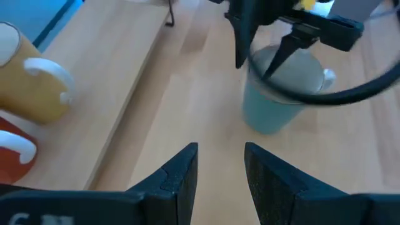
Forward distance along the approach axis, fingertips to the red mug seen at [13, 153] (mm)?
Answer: 120 millimeters
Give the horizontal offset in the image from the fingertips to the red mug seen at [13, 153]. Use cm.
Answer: Left by 24.4 centimeters
